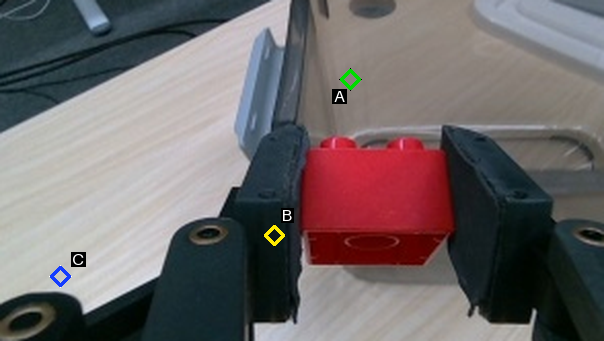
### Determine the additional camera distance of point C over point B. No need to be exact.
approximately 0.23m

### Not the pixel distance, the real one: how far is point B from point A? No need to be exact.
approximately 0.24m

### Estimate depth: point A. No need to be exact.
approximately 0.30m

